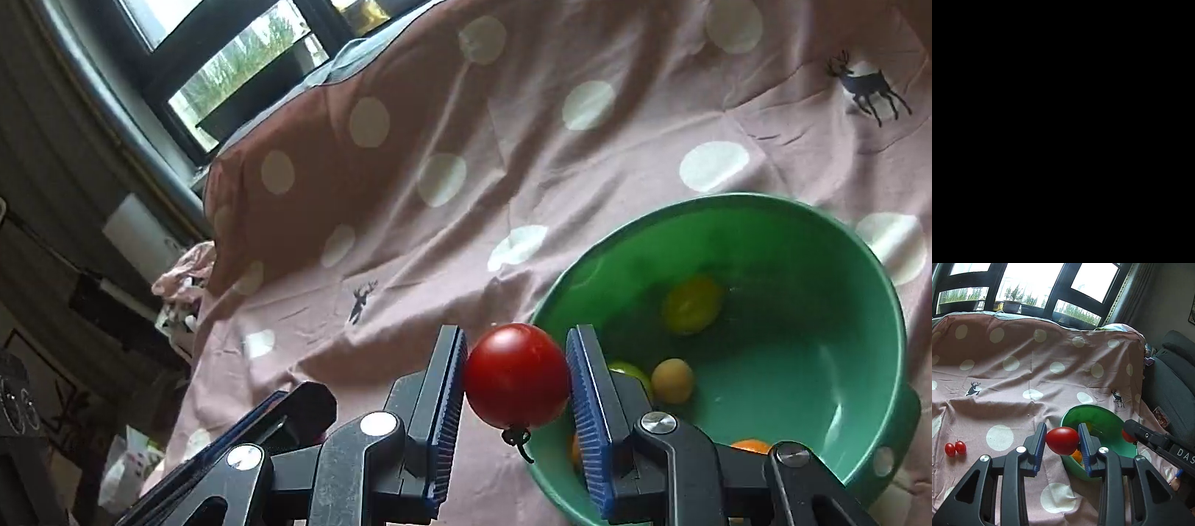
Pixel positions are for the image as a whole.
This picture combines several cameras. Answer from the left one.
### In this picture, how far from the camera is the round red tomato located at [516, 376]? Reply in plain English.
Looking through the camera, the round red tomato located at [516, 376] is about 0.106 m away.

### Estimate the round red tomato located at [516, 376]'s real width, not how big it looks in the image. Reply in plain English.
Edge to edge, the round red tomato located at [516, 376] spans 0.029 m.

